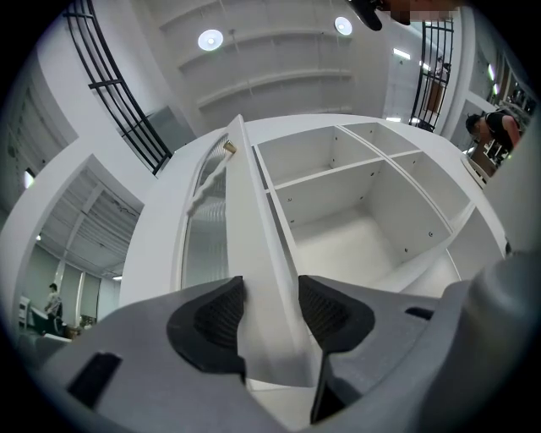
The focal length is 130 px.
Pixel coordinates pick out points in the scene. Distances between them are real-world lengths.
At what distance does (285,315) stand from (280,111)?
17.737 ft

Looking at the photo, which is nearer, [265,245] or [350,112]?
[265,245]

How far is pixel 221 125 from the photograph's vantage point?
3829 millimetres

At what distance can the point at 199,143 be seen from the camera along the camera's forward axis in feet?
5.246

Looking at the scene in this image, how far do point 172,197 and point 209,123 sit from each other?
431.9cm

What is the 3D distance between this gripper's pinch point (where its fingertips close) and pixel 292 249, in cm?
13.1

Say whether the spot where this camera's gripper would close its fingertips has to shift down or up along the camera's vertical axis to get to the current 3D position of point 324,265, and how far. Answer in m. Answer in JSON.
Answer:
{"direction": "down", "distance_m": 0.132}

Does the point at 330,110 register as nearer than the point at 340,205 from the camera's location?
No

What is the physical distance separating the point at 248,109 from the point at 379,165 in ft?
16.120

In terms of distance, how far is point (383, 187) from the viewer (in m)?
0.373

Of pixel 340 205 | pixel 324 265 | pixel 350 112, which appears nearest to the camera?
pixel 324 265

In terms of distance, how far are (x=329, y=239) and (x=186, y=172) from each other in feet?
4.435

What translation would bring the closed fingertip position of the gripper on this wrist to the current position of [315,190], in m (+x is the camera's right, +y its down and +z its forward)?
(0.130, -0.128, 0.268)

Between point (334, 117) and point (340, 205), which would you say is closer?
point (340, 205)

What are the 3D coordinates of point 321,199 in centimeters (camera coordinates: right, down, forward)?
(17.3, -5.4, 41.9)

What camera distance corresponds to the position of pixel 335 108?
389.9cm

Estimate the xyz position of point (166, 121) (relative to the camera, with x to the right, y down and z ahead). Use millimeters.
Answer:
(-2610, -2350, 2225)

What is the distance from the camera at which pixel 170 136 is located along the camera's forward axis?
8.478 feet

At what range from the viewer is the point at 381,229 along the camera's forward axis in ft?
1.424

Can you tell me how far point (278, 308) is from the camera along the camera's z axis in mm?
82

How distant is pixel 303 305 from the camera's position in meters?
0.081

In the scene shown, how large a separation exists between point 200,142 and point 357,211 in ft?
6.863

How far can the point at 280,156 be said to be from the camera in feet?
1.937

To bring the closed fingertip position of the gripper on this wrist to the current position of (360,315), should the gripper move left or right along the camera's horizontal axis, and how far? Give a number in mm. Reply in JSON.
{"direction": "right", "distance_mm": 30}

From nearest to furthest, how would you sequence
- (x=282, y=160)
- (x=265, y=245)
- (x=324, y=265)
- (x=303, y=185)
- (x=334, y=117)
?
(x=265, y=245), (x=303, y=185), (x=324, y=265), (x=282, y=160), (x=334, y=117)

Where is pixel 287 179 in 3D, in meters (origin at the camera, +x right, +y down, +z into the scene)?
(0.093, -0.196, 0.690)

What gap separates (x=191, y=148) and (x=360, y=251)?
2210 mm
